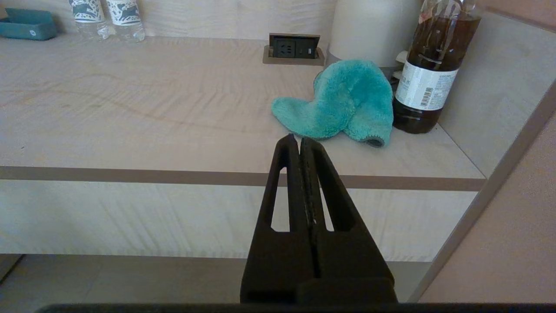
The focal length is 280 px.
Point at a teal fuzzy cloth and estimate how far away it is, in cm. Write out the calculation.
Pixel: (350, 107)
Opposite edges: (329, 137), (339, 61)
Size in pixels = sqrt((339 - 329)^2 + (137 - 61)^2) = 77 px
Physical size: about 9.7 cm
Depth = focal length * physical size / size in pixels = 280 * 9.7 / 77 = 35.3 cm
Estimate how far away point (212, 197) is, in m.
0.31
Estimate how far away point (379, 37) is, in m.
0.41
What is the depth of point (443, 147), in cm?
33.2
